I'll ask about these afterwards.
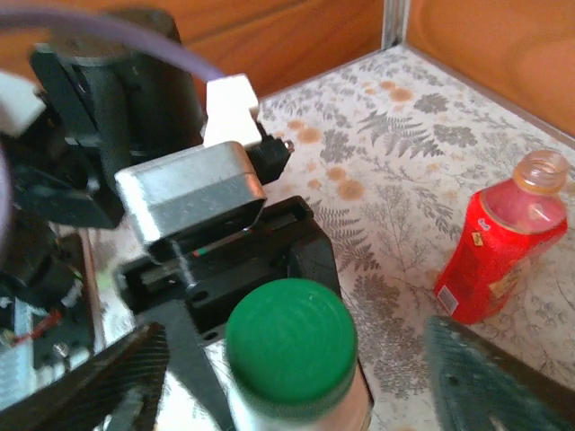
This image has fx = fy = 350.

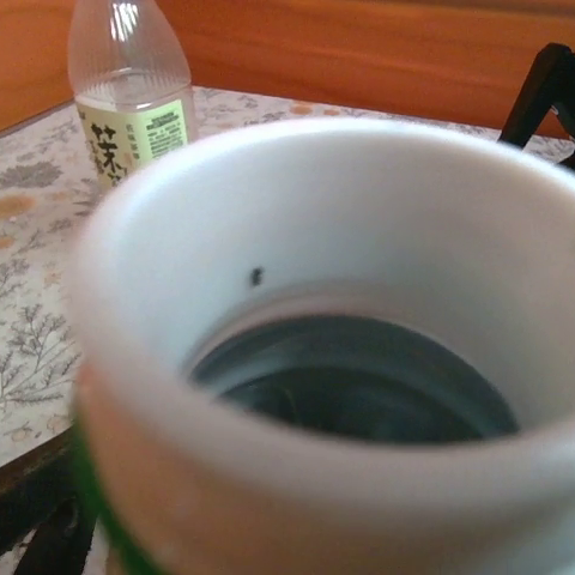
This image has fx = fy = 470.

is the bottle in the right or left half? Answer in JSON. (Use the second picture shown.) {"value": "left"}
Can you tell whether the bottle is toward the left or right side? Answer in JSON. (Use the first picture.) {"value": "right"}
